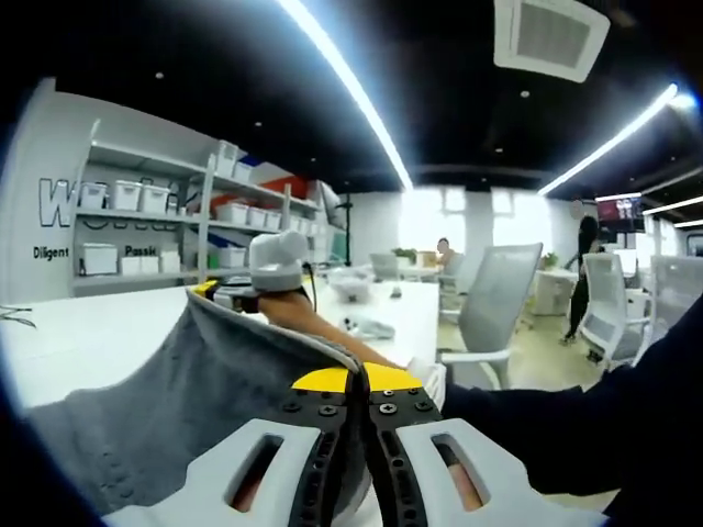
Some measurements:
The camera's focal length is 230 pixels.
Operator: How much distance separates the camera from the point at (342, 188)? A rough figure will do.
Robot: Its depth is about 18 feet.
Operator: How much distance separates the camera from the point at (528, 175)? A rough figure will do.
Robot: Its depth is about 12 feet.
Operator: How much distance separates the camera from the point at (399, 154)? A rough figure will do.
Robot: Its depth is about 13 feet.
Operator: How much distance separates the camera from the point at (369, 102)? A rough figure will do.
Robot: Its depth is about 7 feet.
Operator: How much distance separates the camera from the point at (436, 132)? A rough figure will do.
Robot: Its depth is about 10 feet.
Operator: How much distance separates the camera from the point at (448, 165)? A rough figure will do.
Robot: Its depth is about 13 feet.
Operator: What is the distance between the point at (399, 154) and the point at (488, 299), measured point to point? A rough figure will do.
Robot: Close to 12 feet.
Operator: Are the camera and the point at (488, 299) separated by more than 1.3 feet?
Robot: yes
